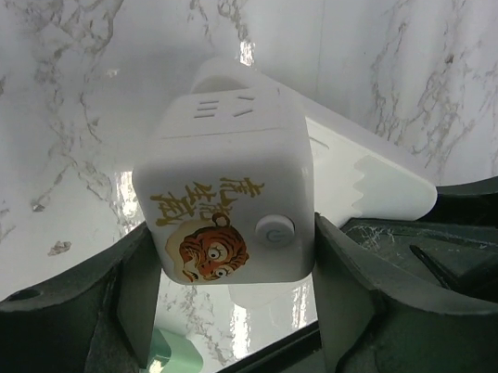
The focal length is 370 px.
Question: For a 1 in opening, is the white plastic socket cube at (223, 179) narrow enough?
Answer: No.

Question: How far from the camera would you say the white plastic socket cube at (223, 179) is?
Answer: 10.6 cm.

